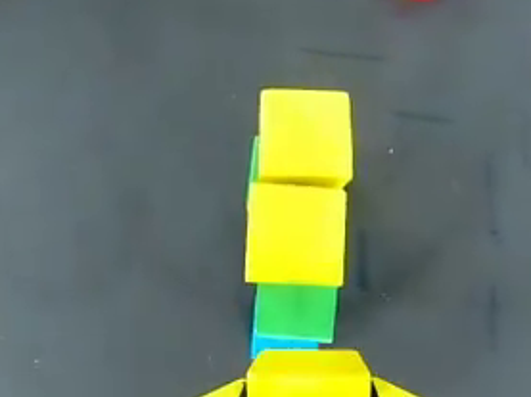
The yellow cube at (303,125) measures 0.03 m across.
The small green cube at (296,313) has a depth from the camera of 0.15 m.
